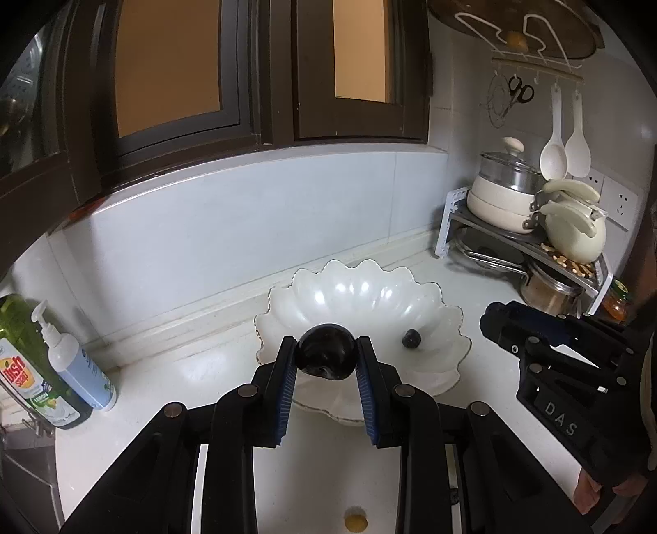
<question>I'm wondering how far the point at (x=145, y=273) is from the small dark berry at (x=411, y=339). A rough figure will do.</question>
<answer>0.39 meters</answer>
<question>I'm wondering how far the white scalloped bowl at (x=361, y=288) is from the glossy dark plum at (x=327, y=355). A rough figure will do.</question>
<answer>0.33 meters</answer>
<question>I'm wondering how far the point at (x=467, y=116) is from the point at (x=366, y=208). A rough figure will do.</question>
<answer>0.39 meters</answer>
<question>I'm wondering how far the point at (x=287, y=458) is from the point at (x=116, y=202). A rough figure will do.</question>
<answer>0.37 meters</answer>
<question>I'm wondering how far the point at (x=511, y=351) is from the point at (x=290, y=308). A rough figure will do.</question>
<answer>0.31 meters</answer>
<question>How far into the scene is the white scalloped bowl at (x=361, y=288), counting from the camera? A rough figure will do.</question>
<answer>0.43 meters</answer>
<question>Which of the glossy dark plum at (x=327, y=355) and the small dark berry at (x=411, y=339) is the camera farther from?</question>
<answer>the small dark berry</answer>
<question>I want to know how far the point at (x=366, y=208) is from the camera. A rough figure will do.</question>
<answer>0.45 meters</answer>
